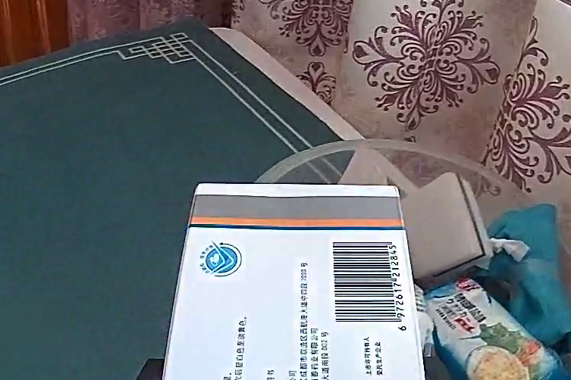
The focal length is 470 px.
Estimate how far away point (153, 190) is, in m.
0.309
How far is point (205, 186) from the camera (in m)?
0.140
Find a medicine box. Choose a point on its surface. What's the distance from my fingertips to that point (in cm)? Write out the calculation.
Where the fingertips would meet: pixel (296, 366), depth ~ 13.1 cm
Medicine box: pixel (294, 356), depth ~ 10.7 cm
Forward = object depth - fingertip depth = 10.7 - 13.1 = -2.4 cm
Right of the fingertips ~ 0.0 cm
Down from the fingertips ~ -0.8 cm
Straight-line distance = sqrt(forward**2 + right**2 + down**2) = sqrt((-2.4)**2 + 0.0**2 + (-0.8)**2) = 2.5 cm
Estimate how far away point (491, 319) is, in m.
0.219
